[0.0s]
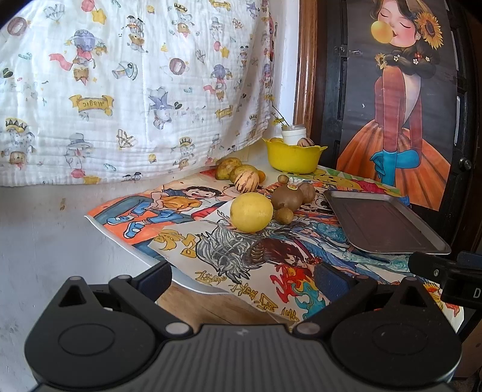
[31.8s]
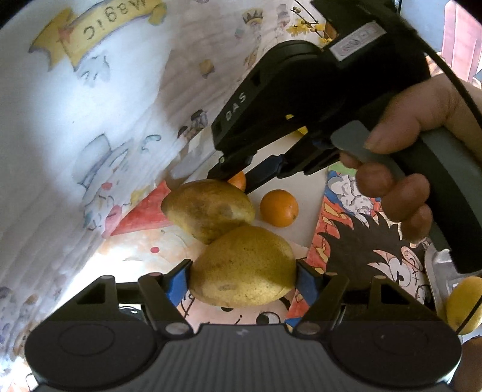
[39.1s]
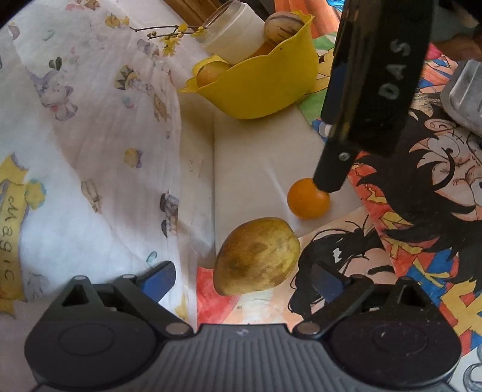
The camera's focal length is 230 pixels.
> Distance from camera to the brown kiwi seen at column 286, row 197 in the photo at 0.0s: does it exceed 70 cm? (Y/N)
N
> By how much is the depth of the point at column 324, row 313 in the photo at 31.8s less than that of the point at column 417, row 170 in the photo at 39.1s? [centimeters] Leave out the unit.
7.5
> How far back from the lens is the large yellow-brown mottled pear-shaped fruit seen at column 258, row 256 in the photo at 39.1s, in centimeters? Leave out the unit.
13.7
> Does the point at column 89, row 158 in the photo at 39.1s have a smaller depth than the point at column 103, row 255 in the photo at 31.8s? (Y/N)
Y
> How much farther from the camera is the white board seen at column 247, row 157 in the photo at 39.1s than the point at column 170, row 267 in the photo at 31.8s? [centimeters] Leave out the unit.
10.6
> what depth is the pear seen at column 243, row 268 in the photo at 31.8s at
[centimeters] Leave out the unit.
12.1
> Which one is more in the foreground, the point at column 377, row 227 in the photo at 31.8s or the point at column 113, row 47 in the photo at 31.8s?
point at column 113, row 47 in the photo at 31.8s
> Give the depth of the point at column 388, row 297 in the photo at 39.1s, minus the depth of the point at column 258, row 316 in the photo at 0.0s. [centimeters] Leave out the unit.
-9.9
